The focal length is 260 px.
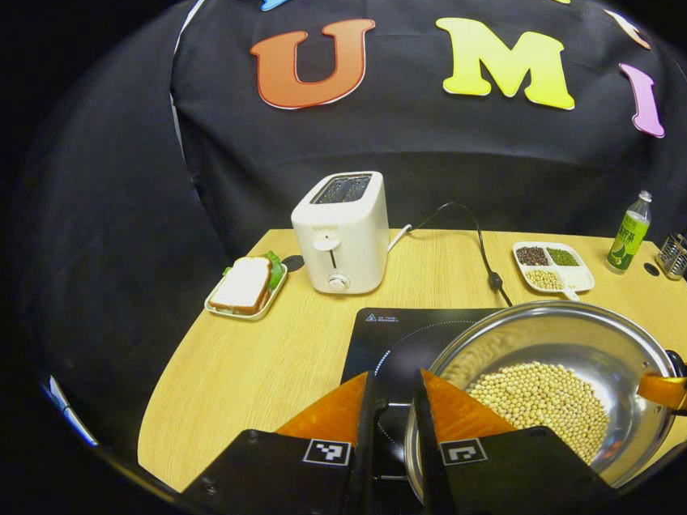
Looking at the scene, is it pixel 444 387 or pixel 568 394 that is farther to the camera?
pixel 568 394

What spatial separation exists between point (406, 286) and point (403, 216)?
262 millimetres

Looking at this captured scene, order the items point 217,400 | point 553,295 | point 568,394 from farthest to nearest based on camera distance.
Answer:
point 553,295 > point 217,400 > point 568,394

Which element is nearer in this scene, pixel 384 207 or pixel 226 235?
pixel 384 207

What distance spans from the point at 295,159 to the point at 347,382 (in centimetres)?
57.6

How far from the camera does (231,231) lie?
2.420 ft

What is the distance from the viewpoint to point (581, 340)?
0.161 meters

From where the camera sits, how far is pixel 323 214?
1.102ft

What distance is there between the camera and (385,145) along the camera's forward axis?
0.520 m

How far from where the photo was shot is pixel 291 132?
54.0 cm

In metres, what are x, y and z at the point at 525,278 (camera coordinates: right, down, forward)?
(0.300, 0.038, 0.354)

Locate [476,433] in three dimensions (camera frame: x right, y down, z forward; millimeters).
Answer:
(46, 78, 67)

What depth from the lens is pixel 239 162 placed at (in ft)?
1.982

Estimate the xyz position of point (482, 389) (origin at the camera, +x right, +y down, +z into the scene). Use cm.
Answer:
(11.6, 13.5, 17.6)

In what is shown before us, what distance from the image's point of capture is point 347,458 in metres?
0.061

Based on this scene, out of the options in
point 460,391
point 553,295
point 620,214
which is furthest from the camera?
point 620,214

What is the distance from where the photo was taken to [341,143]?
537mm

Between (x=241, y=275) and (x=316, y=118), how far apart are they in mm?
412

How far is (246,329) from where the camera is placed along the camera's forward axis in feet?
1.227

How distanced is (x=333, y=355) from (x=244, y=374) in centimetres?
13.1

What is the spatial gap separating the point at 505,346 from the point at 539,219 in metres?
0.527

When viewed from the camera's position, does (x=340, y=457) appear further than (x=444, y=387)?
No

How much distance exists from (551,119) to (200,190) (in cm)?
95.7
